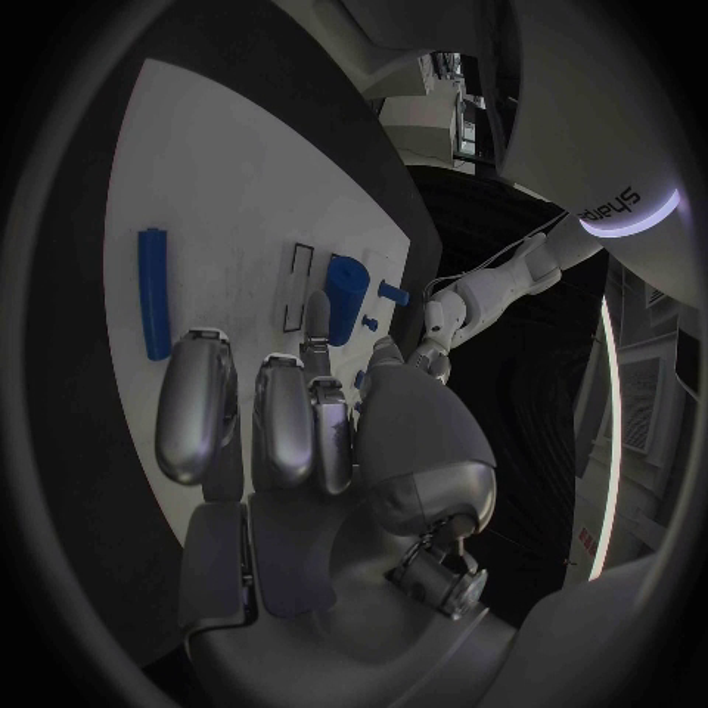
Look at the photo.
Give me the depth of the surface at (300, 329). (in cm)

17.6

Give me the depth of the surface at (267, 252). (in cm)

12.6

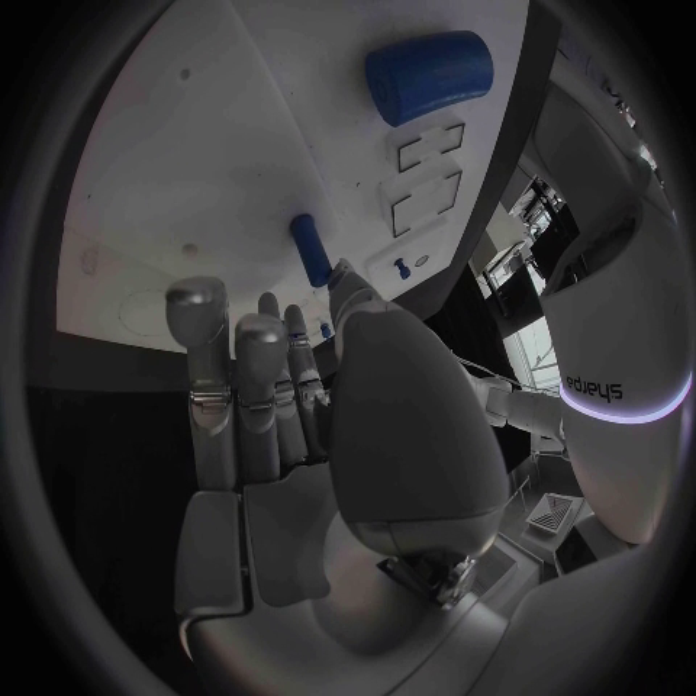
Give me the depth of the surface at (306, 203). (in cm)

10.8

Give me the depth of the surface at (337, 187). (in cm)

12.2

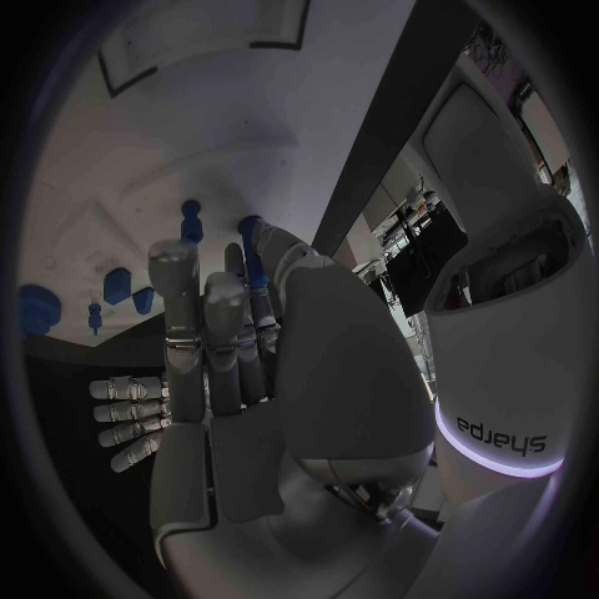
Give me the depth of the surface at (404, 176). (in cm)

74.4

Give me the depth of the surface at (226, 226). (in cm)

12.0

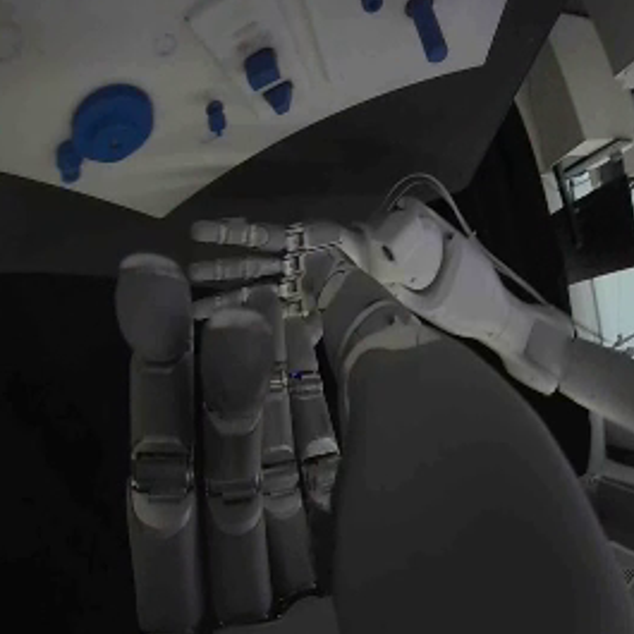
Give me the depth of the surface at (281, 132). (in cm)

32.0

Give me the depth of the surface at (482, 72). (in cm)

29.8

